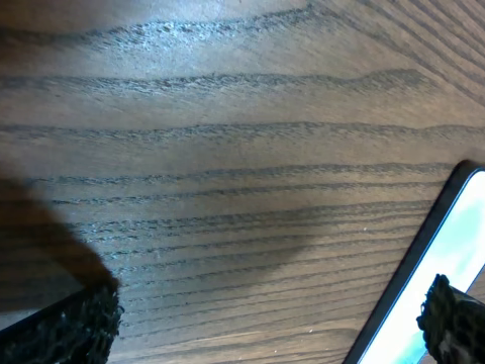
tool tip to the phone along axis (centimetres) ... 7
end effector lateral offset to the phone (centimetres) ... 11 right
